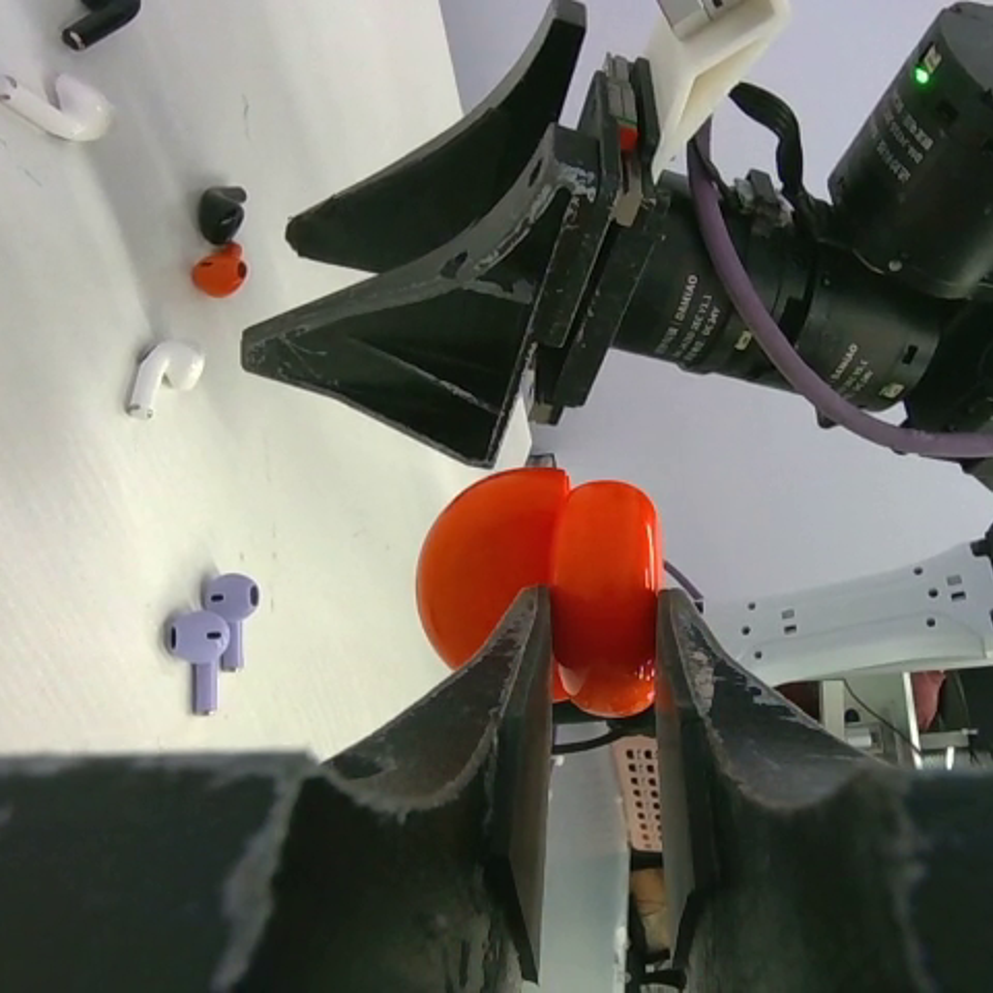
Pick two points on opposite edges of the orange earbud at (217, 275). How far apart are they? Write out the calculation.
Real size ≈ 1.7 cm
Endpoints: (199, 287), (243, 260)
Size in the image = sqrt((243 - 199)^2 + (287 - 260)^2) = 52 px
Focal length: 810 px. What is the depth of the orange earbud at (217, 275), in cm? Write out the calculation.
Distance = focal length * real size / size in the image = 810 * 1.7 / 52 = 26.5 cm
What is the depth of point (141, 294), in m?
0.239
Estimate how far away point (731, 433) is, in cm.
81.5
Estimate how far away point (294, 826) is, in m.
0.032
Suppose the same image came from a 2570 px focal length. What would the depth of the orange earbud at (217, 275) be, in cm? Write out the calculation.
Distance = focal length * real size / size in the image = 2570 * 1.7 / 52 = 84.0 cm
